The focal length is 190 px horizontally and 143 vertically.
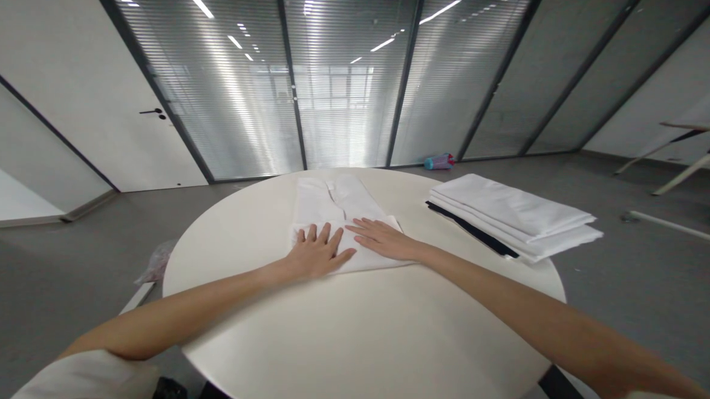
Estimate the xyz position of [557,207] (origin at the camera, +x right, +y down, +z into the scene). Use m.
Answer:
(0.363, 0.018, 0.395)

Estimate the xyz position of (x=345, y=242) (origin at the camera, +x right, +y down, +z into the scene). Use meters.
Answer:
(-0.022, 0.115, 0.393)

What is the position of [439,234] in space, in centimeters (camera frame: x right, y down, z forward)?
(18.6, 10.5, 45.9)

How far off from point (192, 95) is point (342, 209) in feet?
14.713

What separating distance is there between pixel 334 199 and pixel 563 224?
1.499 feet

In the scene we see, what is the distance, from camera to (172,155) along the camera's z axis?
1724 millimetres

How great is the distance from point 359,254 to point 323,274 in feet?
0.262

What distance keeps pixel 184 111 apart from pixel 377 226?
471.3cm

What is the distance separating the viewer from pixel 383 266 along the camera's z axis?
341mm

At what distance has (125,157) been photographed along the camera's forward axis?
5.382ft

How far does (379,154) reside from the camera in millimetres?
2972

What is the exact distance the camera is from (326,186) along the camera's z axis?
626mm

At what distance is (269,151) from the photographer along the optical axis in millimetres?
5133

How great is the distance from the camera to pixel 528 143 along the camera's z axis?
3398 millimetres

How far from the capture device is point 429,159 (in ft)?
8.374

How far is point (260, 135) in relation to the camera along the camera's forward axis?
177.80 inches
